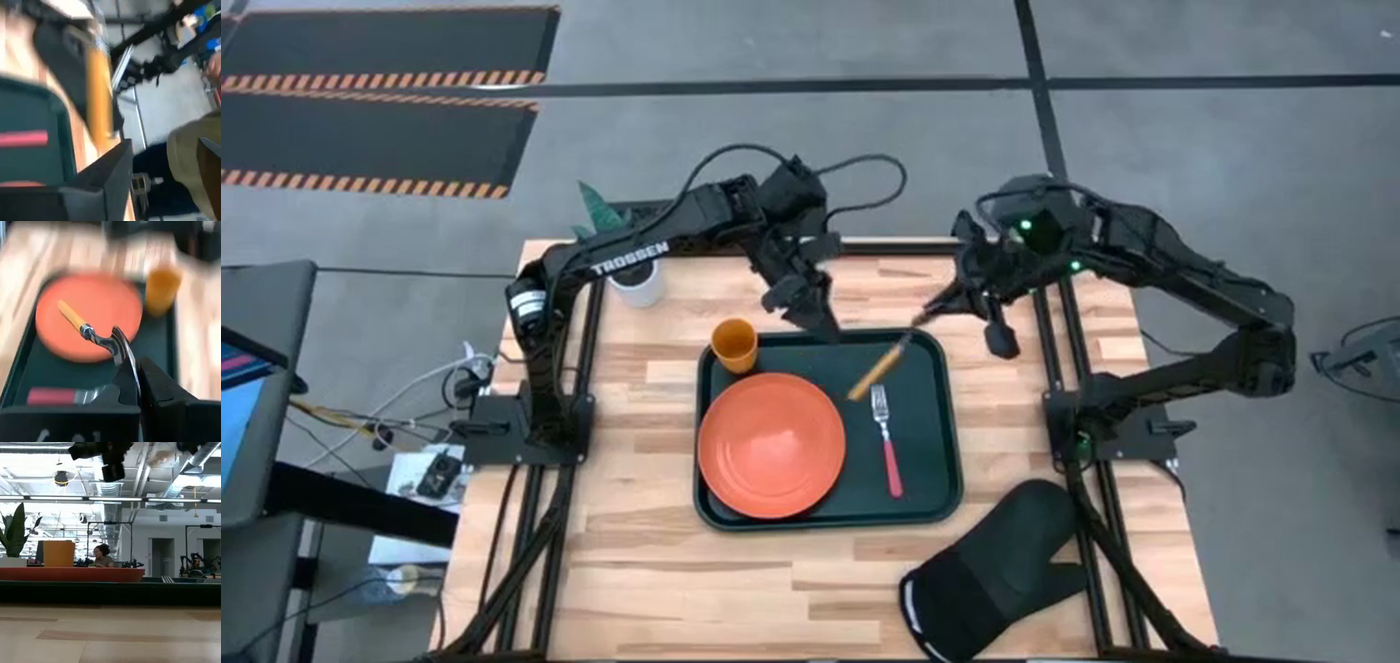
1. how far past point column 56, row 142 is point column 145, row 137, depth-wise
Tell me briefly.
Approximately 209.2 cm.
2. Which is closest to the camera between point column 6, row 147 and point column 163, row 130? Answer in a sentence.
Point column 6, row 147 sits closer.
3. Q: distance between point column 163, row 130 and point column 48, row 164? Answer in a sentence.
The distance is about 266.3 cm.
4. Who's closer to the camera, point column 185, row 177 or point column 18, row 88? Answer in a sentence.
That's point column 18, row 88.
